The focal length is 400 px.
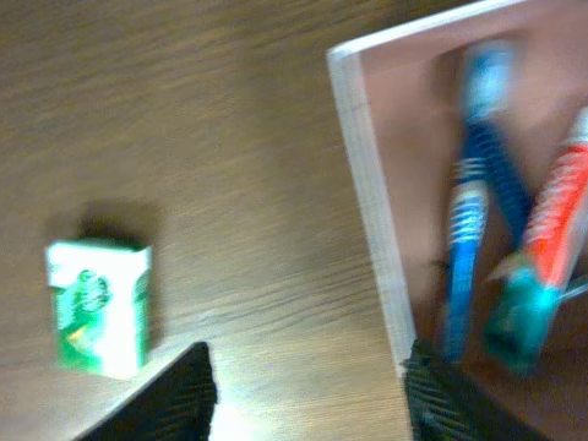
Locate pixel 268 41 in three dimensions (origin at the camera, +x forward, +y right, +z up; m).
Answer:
(0.231, -0.014, 0.104)

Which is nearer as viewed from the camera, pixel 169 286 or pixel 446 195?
pixel 446 195

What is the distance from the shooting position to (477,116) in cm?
21.5

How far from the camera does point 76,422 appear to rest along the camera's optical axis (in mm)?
315

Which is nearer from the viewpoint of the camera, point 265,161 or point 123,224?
point 265,161

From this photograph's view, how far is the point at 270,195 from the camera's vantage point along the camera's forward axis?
25.0 centimetres

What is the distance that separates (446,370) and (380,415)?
0.730ft

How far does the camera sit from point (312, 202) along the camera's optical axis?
0.246m

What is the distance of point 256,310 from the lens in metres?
0.268

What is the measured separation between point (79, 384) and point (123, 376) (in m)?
0.038

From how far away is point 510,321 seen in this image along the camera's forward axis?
0.206 metres

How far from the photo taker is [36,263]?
291 millimetres

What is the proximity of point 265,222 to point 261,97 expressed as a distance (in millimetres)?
76

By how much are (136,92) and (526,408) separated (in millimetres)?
293

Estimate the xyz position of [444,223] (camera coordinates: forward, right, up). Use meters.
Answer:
(0.233, 0.090, -0.002)

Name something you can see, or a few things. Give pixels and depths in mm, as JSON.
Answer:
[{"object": "container", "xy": [368, 245], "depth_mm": 245}, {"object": "table", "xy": [165, 123], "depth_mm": 252}, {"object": "green box", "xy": [101, 305], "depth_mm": 251}]

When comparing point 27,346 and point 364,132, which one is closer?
point 364,132

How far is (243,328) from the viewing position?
0.894ft
